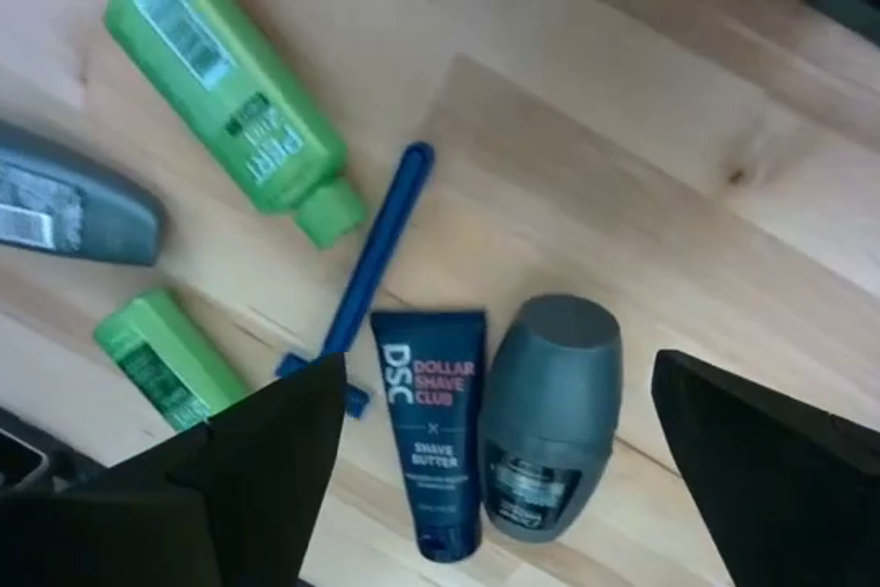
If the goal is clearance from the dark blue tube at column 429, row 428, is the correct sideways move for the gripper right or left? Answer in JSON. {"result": "right"}
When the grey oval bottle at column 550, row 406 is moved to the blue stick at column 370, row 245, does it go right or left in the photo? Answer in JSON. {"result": "left"}
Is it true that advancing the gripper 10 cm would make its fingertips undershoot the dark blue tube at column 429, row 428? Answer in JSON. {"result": false}
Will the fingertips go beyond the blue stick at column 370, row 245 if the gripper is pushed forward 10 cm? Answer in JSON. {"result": true}
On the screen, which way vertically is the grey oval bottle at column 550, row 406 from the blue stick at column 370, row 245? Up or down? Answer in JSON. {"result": "down"}
